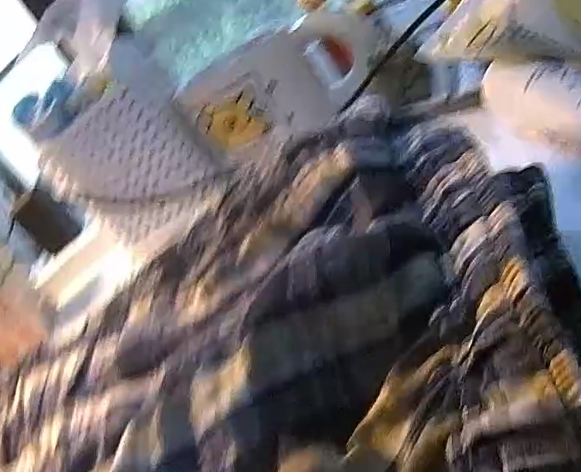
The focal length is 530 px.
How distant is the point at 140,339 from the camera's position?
8.89 inches

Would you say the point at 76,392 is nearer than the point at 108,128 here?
Yes

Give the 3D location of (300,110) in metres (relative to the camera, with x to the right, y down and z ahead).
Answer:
(0.005, -0.087, 0.359)

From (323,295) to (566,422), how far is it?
0.078 m

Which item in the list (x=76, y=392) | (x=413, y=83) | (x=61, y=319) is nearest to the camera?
(x=76, y=392)

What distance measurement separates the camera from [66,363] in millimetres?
270

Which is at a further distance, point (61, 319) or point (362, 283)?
point (61, 319)

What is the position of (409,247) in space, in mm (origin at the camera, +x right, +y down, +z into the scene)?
(33, 3, 145)

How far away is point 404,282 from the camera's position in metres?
0.140

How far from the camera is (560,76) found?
0.670 ft

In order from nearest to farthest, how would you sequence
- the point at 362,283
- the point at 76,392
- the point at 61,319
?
the point at 362,283
the point at 76,392
the point at 61,319

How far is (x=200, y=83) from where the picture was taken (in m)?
0.357

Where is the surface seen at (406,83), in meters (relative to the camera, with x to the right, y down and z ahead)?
(0.069, -0.099, 0.322)

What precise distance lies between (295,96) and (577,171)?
20.9 centimetres

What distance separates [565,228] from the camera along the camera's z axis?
173mm

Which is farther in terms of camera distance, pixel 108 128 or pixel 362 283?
pixel 108 128

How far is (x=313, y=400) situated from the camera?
0.133 metres

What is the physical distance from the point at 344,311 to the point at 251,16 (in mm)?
1970

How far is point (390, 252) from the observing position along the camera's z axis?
0.473ft

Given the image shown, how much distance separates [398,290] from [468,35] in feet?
0.487

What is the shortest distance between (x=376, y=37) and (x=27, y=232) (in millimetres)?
344

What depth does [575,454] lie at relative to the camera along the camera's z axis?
72 millimetres

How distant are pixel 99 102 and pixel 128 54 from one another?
44 millimetres
